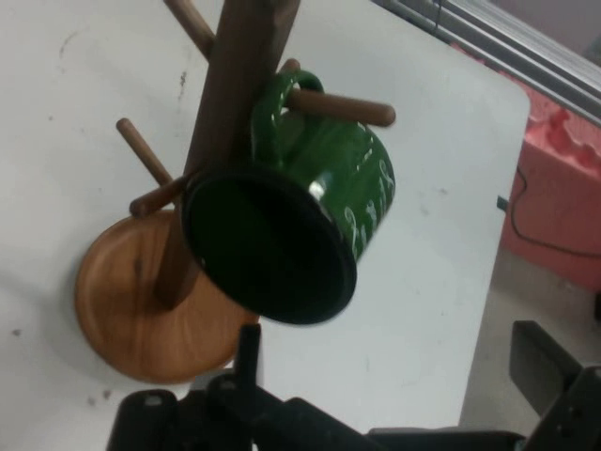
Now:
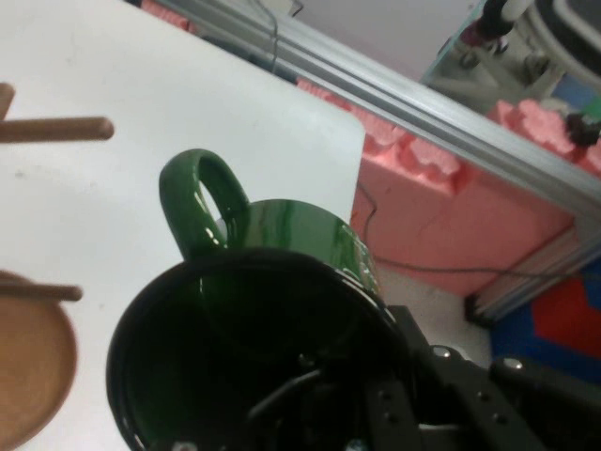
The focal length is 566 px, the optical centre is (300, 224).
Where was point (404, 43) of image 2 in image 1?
[570, 15]
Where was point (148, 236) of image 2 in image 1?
hidden
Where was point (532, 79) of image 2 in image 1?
out of view
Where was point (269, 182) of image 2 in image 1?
[430, 148]
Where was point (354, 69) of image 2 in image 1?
[518, 40]
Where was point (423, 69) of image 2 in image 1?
[587, 44]
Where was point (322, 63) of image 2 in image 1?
[485, 31]
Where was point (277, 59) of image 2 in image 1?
[439, 25]
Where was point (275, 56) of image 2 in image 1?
[437, 22]
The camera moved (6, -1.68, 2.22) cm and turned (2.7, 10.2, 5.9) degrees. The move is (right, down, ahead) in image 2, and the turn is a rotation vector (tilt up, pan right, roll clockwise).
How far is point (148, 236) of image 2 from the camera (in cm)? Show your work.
In image 1: hidden, so can't triangulate
Depth by eye ≈ 55.7 cm
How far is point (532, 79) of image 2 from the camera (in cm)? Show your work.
In image 1: out of view, so can't triangulate
Depth by eye ≈ 230.2 cm
